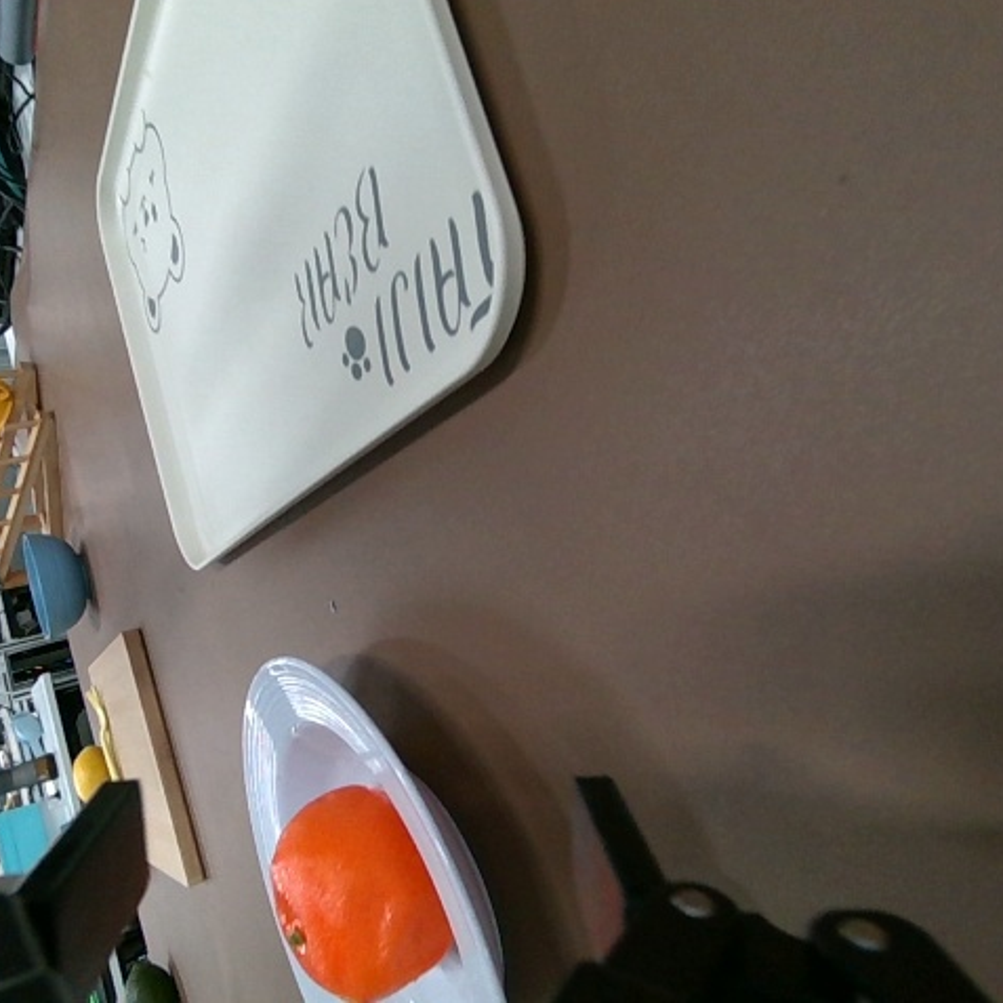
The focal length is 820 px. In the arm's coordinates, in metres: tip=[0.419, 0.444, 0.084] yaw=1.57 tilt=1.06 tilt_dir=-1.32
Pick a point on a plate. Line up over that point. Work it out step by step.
Plate: pixel (291, 730)
Going straight down, the gripper lands at: (655, 681)
Offset right in the picture ≈ -0.169 m
Offset up in the picture ≈ -0.104 m
Picture right, in the arm's axes = (cos(yaw), sin(yaw)) = (cos(1.57), sin(1.57)) = (0.001, 1.000)
Picture up, in the arm's axes = (-sin(yaw), cos(yaw)) = (-1.000, 0.001)
Move = offset right × picture right + offset up × picture up = -0.169 × (0.001, 1.000) + (-0.104) × (-1.000, 0.001) = (0.104, -0.169) m
New position = tip + move = (0.419, 0.444) + (0.104, -0.169) = (0.523, 0.275) m
Distance to move = √(0.104² + (-0.169)²) = 0.198 m
Already lined up (within 0.02 m)? 0.198 ≥ 0.02, so no
